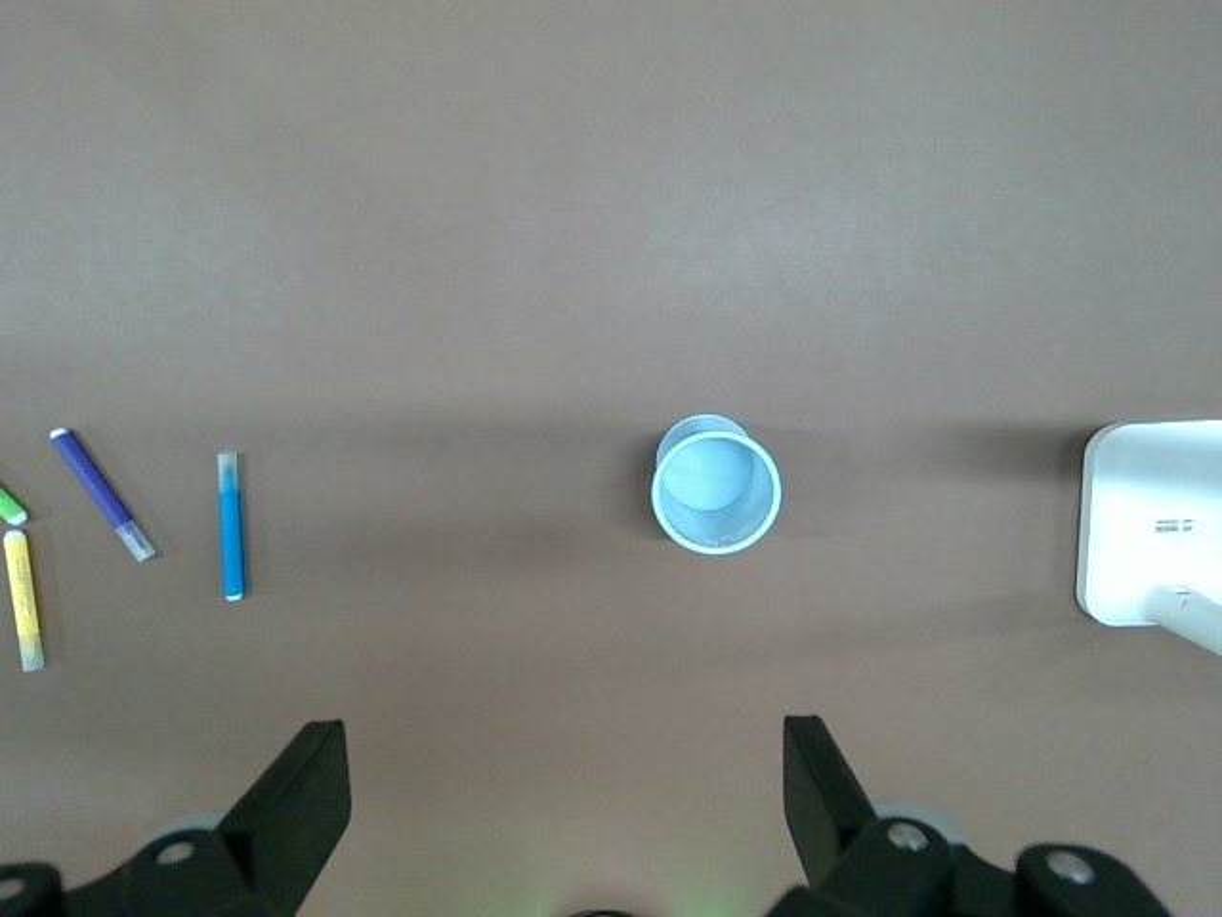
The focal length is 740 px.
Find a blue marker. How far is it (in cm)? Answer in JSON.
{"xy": [65, 440], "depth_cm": 62.8}
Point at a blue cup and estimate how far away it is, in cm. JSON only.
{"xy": [715, 478], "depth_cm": 60.1}
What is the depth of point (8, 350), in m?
0.626
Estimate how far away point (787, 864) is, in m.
0.678
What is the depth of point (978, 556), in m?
0.612
